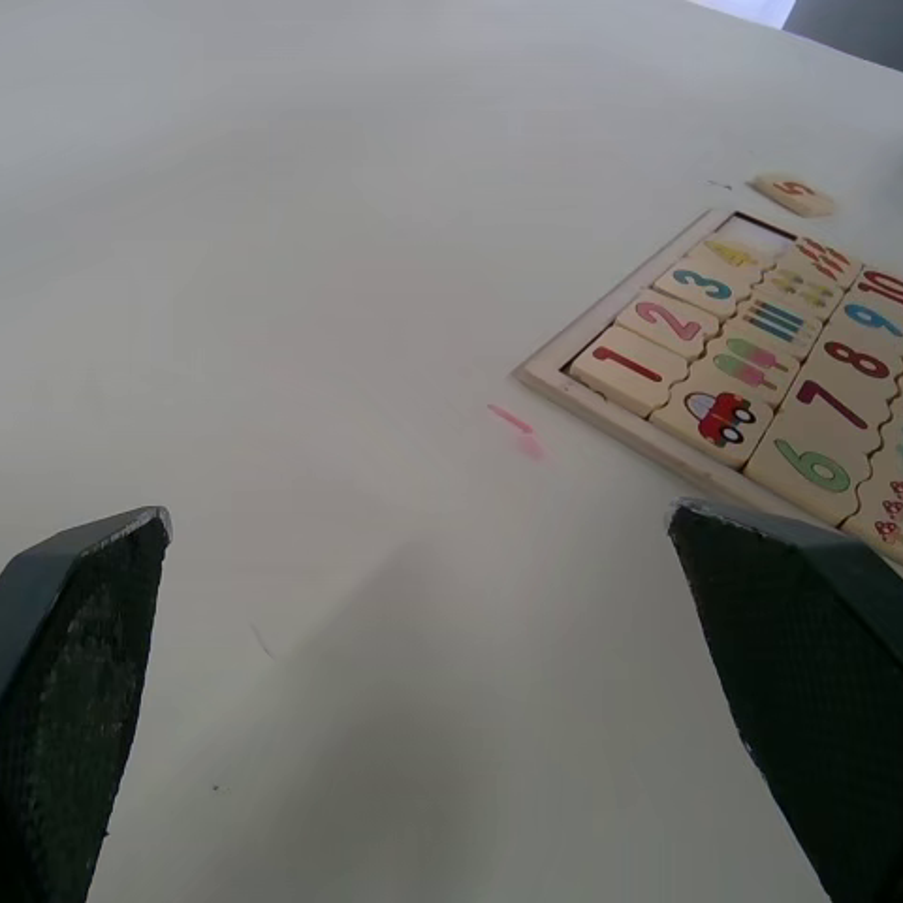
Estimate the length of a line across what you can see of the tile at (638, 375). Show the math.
True size ≈ 2.7 cm
Edges: (587, 349), (668, 390)
Size in pixels = sqrt((668 - 587)^2 + (390 - 349)^2) = 91 px
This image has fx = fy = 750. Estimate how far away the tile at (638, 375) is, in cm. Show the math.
Depth = focal length * true size / size in pixels = 750 * 2.7 / 91 = 22.3 cm
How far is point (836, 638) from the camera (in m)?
0.069
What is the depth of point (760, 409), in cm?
22.2
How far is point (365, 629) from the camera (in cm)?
14.9
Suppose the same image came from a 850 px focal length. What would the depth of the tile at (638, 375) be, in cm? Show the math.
Depth = focal length * true size / size in pixels = 850 * 2.7 / 91 = 25.2 cm
